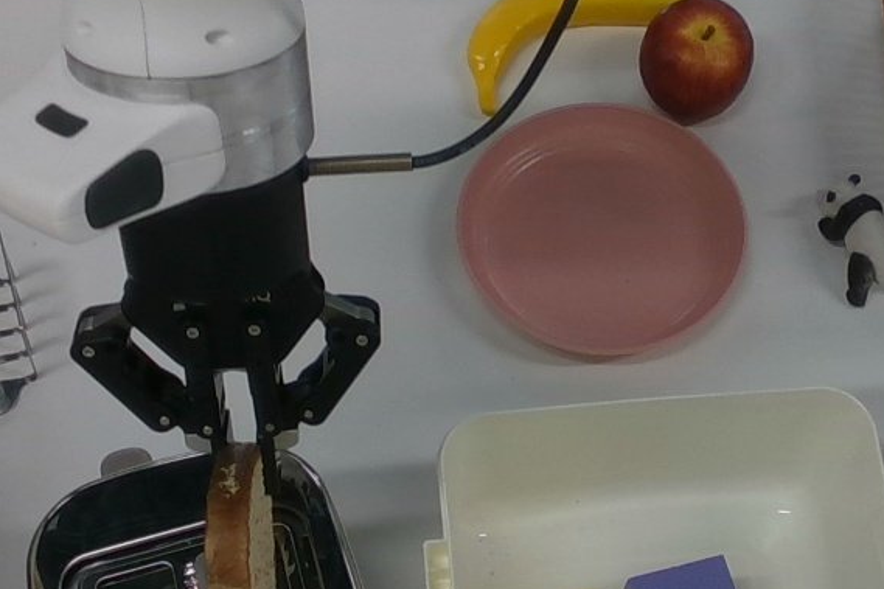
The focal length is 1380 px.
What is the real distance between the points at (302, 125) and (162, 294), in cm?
8.9
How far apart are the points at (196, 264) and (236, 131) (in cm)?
6.3
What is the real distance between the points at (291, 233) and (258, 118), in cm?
6.2
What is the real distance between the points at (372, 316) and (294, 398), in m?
0.06
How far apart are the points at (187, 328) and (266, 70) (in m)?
0.13
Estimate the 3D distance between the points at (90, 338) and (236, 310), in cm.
6.4
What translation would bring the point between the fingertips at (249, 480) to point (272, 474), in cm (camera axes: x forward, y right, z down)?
-1.6, 1.4, -0.4
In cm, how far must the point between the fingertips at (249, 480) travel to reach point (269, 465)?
2.5
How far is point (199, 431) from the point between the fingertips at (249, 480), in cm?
4.8
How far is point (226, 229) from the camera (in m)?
0.53
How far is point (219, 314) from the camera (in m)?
0.58
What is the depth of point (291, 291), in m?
0.58
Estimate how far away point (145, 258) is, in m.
0.54
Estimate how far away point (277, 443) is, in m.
0.64
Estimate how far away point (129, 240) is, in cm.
54.3
